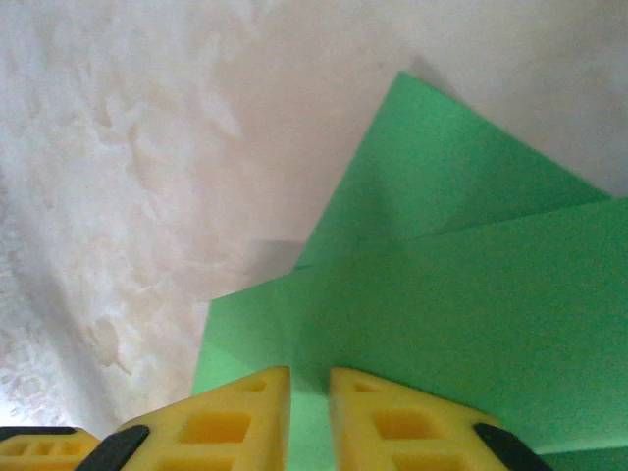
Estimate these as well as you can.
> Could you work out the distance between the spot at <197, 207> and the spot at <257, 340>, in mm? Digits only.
43
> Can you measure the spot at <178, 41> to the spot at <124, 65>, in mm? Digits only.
32
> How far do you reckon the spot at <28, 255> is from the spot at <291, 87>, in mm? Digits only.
242
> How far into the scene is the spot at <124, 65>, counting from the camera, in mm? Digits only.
125
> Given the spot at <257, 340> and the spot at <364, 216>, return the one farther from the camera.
spot at <257, 340>
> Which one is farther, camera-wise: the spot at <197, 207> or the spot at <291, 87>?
spot at <197, 207>
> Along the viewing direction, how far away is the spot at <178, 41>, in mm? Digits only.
105
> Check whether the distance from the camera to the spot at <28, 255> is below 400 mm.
Yes.
